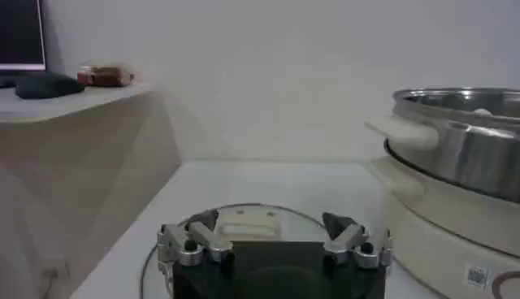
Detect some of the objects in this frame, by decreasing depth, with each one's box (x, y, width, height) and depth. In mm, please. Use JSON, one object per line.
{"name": "black computer mouse", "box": [15, 72, 70, 27], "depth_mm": 432}
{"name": "glass pot lid", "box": [141, 204, 187, 95], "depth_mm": 432}
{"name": "white electric cooker", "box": [367, 157, 153, 142], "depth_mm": 289}
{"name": "stainless steel steamer pot", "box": [366, 88, 154, 115], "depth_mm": 257}

